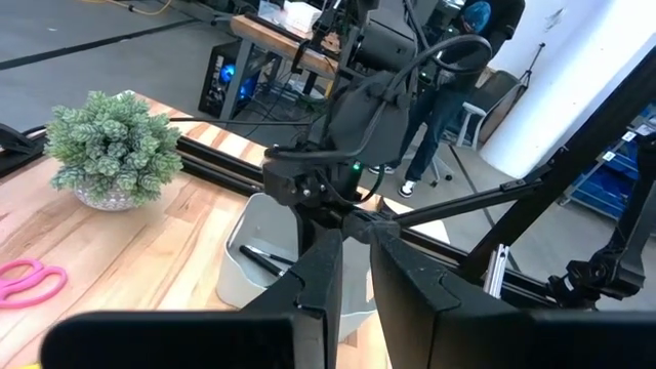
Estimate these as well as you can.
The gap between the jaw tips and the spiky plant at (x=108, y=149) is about 0.379 m.
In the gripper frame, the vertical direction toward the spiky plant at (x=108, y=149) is down.
